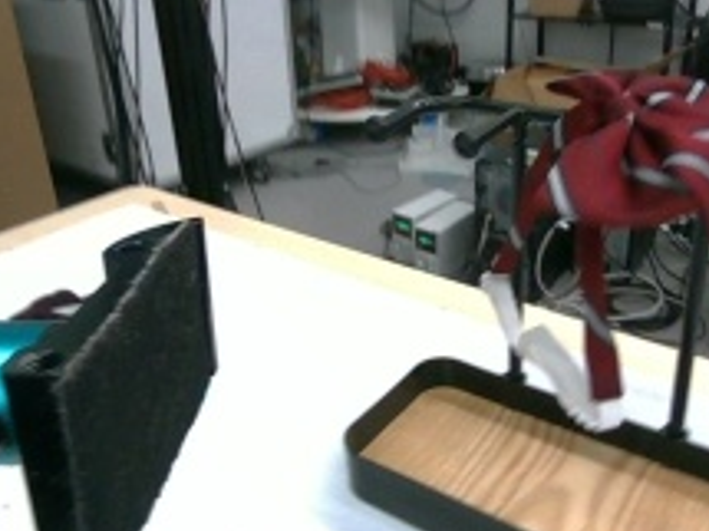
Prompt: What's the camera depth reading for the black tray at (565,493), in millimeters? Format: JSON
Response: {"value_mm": 357}

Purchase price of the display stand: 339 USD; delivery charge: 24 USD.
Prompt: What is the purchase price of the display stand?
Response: 339 USD

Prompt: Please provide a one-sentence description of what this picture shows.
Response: A dark-rimmed tray with a wooden base stands on a white tabletop, with a striped red fabric item hanging from its black rack, a black gripper pad at the left, and a cluttered workspace in the background.

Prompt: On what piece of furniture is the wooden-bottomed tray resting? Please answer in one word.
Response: Table

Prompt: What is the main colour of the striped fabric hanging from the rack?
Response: Dark red

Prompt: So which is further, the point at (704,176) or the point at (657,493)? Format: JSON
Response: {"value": "point at (657,493)"}

